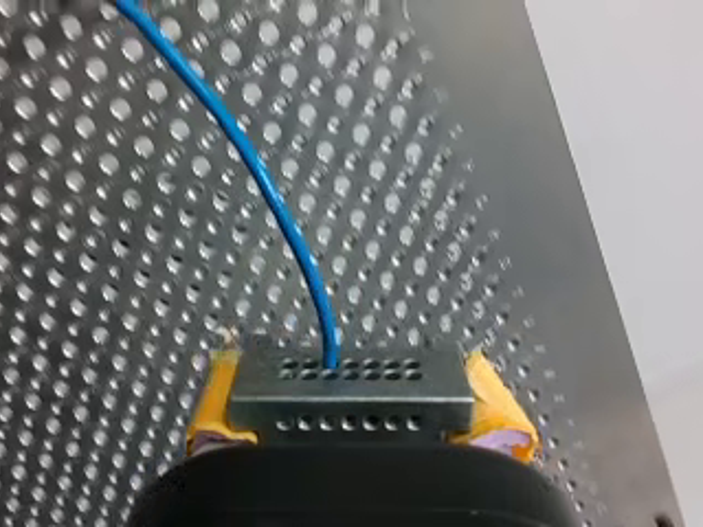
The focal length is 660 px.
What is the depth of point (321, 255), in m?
0.359
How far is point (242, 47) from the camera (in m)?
0.309
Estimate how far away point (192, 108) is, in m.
0.321
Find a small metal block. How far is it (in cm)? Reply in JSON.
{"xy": [396, 391], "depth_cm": 10.9}
